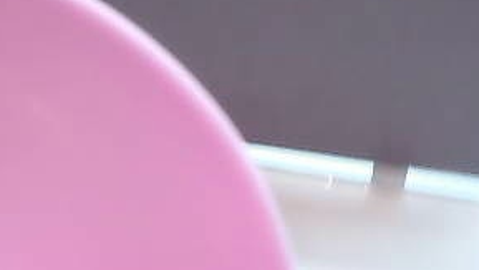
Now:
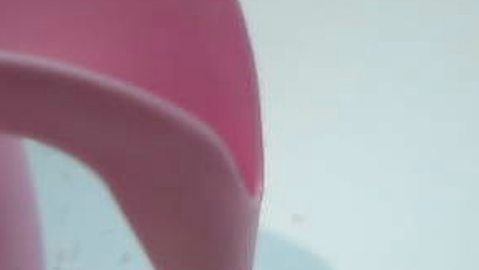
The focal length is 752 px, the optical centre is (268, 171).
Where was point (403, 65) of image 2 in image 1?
out of view
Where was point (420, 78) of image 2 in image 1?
out of view
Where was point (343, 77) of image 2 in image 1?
out of view
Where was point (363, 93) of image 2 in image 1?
out of view
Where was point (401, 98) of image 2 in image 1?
out of view
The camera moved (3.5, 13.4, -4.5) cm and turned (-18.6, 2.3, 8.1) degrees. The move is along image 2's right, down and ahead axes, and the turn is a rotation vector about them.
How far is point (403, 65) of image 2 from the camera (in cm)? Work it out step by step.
Match in image 1: out of view, so can't triangulate
Depth by eye: about 37.6 cm
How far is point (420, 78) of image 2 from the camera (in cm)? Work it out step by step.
Match in image 1: out of view, so can't triangulate
Depth by eye: about 37.1 cm
